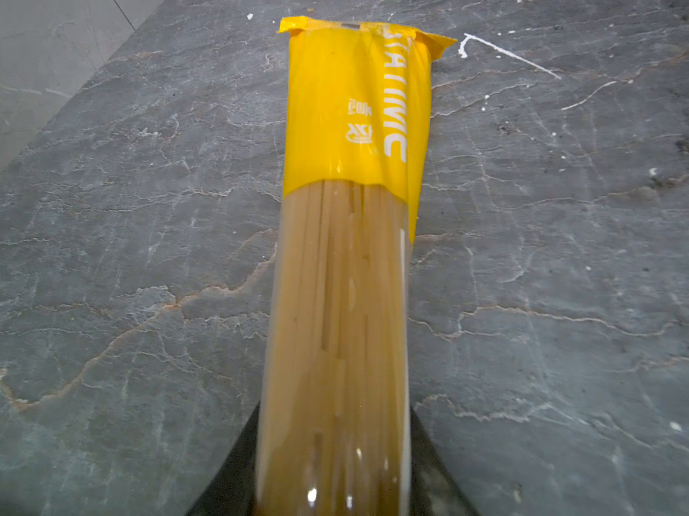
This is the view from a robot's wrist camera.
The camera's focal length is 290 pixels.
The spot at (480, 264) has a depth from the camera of 5.0 inches.
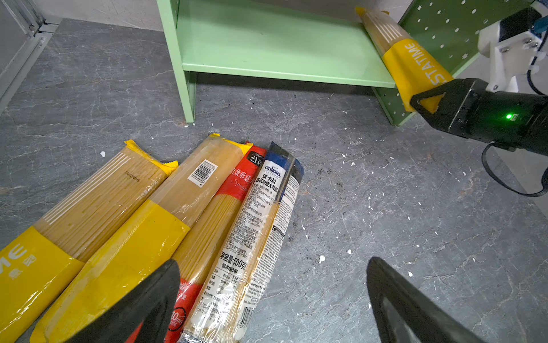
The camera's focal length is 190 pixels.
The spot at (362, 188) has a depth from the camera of 15.2 inches.
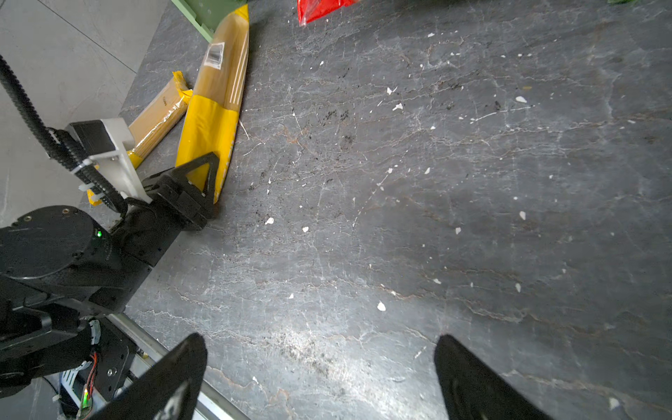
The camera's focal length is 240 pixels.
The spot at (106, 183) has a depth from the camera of 9.2 inches.
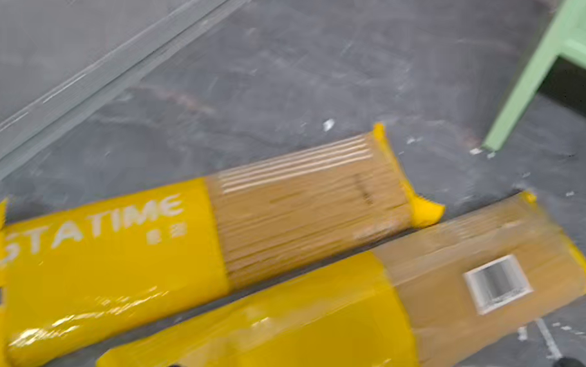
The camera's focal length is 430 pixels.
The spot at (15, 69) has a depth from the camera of 15.7 inches.
